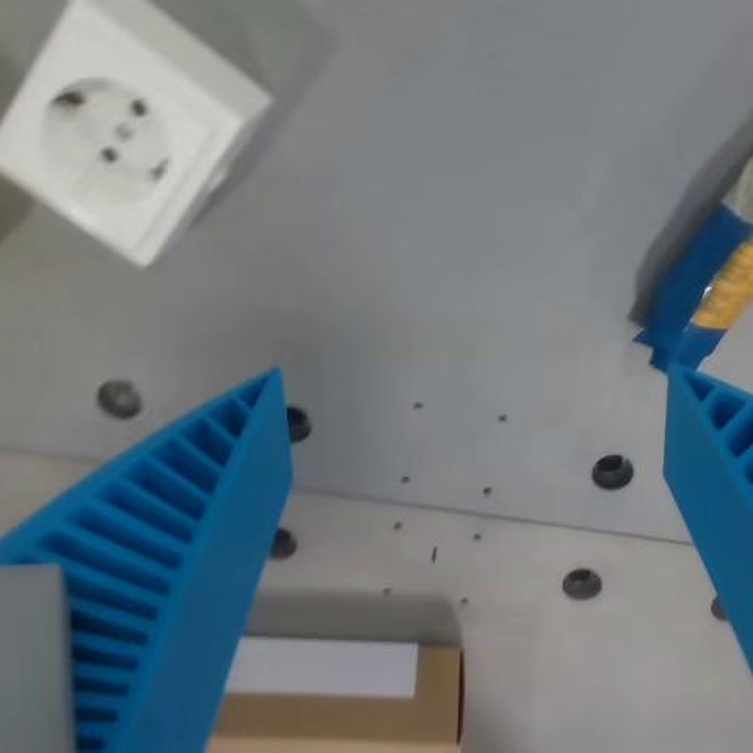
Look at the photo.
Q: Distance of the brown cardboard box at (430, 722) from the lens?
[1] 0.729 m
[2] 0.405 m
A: 2
